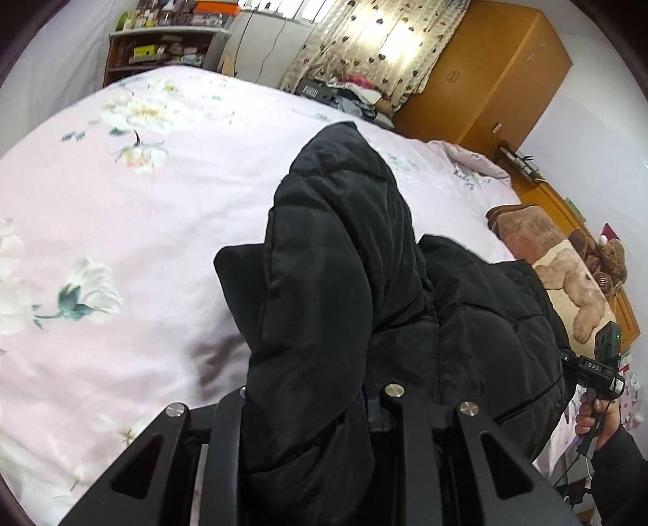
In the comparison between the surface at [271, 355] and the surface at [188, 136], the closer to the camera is the surface at [271, 355].
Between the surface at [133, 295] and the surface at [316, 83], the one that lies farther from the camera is the surface at [316, 83].
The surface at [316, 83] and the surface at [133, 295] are one thousand seven hundred five millimetres apart.
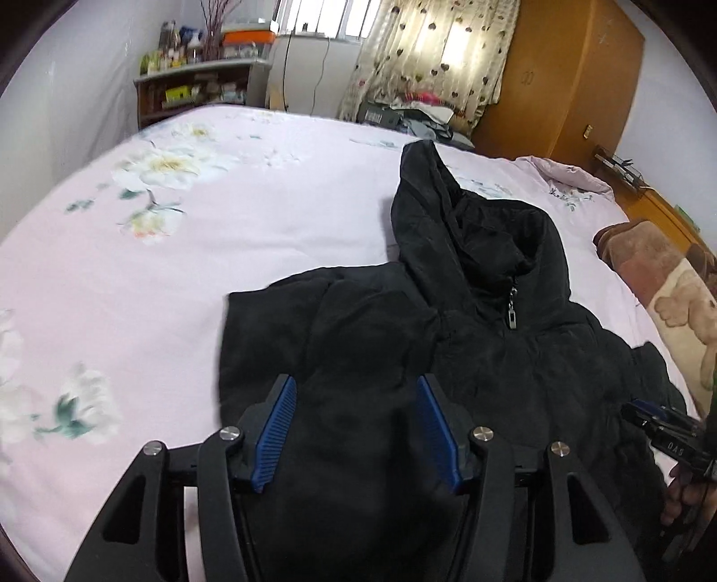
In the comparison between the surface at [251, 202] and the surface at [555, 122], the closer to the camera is the surface at [251, 202].
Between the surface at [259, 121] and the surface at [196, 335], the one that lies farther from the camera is the surface at [259, 121].
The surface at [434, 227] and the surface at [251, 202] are two hundred eighteen millimetres apart.
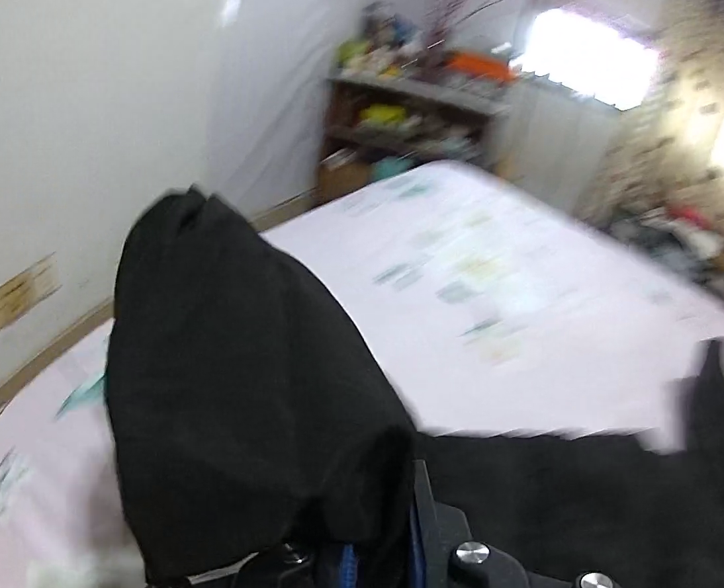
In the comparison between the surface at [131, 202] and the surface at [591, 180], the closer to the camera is the surface at [131, 202].
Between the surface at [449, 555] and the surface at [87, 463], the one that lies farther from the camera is the surface at [87, 463].
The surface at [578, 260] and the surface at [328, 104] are one thousand two hundred ninety-three millimetres apart.
